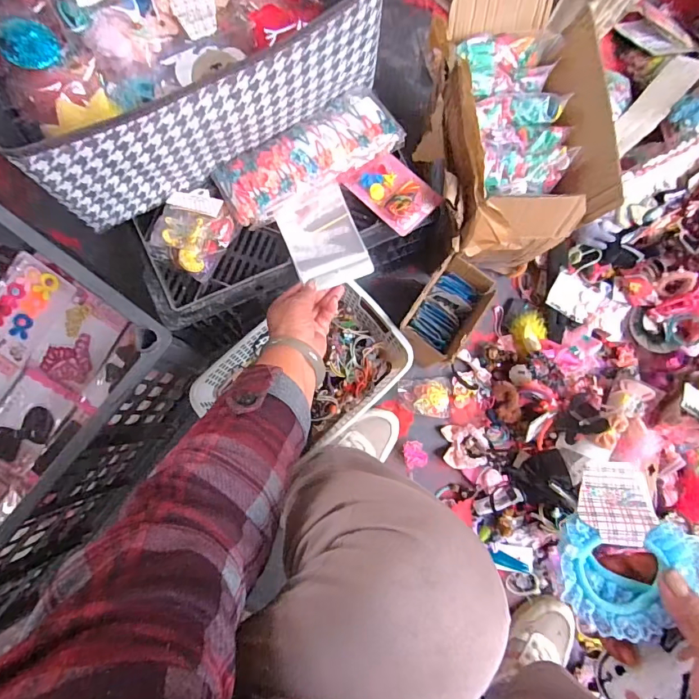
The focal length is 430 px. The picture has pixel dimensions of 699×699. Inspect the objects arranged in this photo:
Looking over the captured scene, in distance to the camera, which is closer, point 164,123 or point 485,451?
point 164,123

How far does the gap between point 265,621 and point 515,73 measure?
70.2 centimetres

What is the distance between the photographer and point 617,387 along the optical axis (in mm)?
702

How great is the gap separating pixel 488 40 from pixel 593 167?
9.02 inches

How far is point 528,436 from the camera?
0.692m

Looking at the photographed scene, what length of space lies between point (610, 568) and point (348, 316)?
1.695 ft

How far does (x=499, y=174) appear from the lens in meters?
0.563

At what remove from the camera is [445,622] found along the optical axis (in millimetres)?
237

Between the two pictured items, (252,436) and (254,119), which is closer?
(252,436)

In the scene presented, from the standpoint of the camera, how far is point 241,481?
32.4 centimetres

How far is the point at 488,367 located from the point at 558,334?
13.5 cm

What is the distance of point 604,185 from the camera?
0.545 meters

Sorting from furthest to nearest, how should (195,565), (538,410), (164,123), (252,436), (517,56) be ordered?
(538,410), (517,56), (164,123), (252,436), (195,565)

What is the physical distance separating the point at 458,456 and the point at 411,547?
1.532 ft

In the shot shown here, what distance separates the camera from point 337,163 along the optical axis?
0.526 m

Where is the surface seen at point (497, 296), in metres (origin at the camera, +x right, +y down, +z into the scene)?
(0.270, -0.095, 0.780)

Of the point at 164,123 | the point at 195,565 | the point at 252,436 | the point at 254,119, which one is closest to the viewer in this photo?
the point at 195,565

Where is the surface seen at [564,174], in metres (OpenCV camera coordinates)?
(0.289, -0.234, 0.578)

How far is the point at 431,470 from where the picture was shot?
71.5 cm

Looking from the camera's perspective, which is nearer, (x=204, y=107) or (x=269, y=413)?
(x=269, y=413)

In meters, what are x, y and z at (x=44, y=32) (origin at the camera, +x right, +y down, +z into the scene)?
(-0.323, -0.335, 0.467)

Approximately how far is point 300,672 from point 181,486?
137 mm

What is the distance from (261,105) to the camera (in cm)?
46.4
